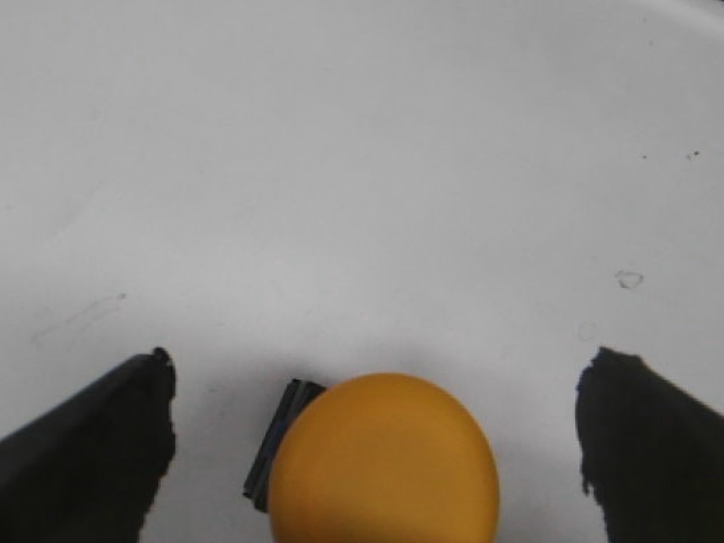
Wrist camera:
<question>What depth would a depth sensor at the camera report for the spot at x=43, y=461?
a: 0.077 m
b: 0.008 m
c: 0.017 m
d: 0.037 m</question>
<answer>a: 0.077 m</answer>
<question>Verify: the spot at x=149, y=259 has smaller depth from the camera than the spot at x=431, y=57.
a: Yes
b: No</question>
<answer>a: Yes</answer>
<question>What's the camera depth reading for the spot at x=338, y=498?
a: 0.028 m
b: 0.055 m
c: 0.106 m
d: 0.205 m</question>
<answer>c: 0.106 m</answer>
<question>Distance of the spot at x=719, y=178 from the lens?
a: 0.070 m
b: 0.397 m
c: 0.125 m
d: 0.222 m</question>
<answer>d: 0.222 m</answer>
